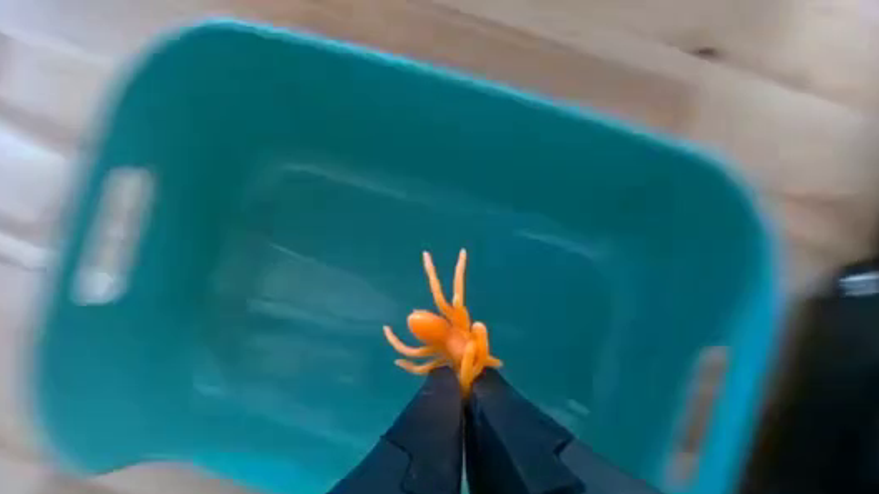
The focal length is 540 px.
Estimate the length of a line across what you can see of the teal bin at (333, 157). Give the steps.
True size ≈ 21.0 cm
Edge pixels: (65, 230), (769, 348)
Size in pixels = sqrt((769 - 65)^2 + (348 - 230)^2) = 714 px
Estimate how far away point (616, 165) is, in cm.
16.7
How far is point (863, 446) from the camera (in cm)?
18.6
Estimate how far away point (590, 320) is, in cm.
22.7
